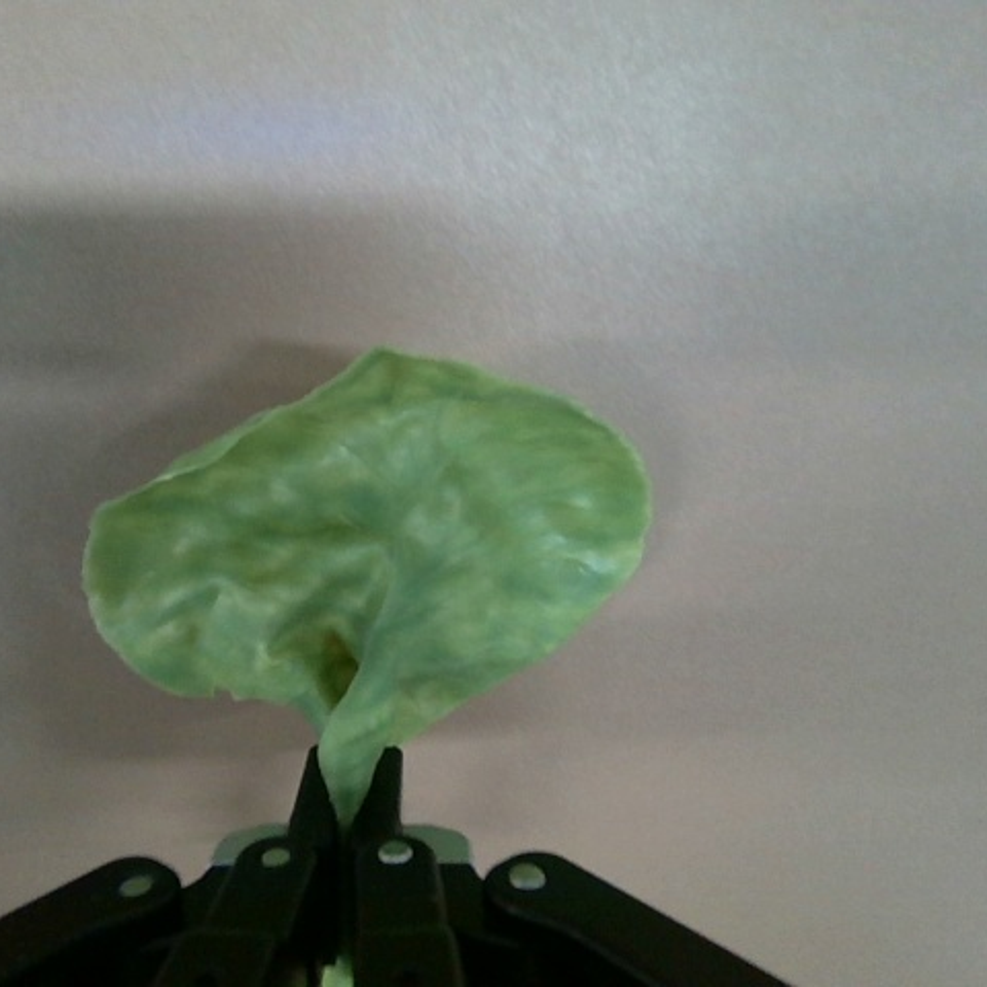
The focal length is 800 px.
(1) What's the minimum gripper opening that fits around the lettuce located at (406, 533)?
Solution: My estimate is 91 mm.
(2) Give the depth of the lettuce located at (406, 533) relative to the camera.
Solution: That's 154 mm.
